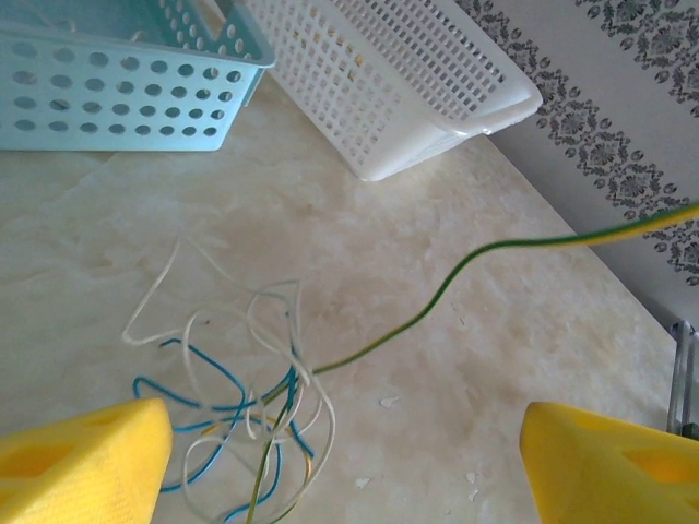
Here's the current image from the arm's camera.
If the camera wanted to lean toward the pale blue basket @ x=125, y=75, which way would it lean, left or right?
left
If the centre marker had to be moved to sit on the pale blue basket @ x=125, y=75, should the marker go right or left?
left
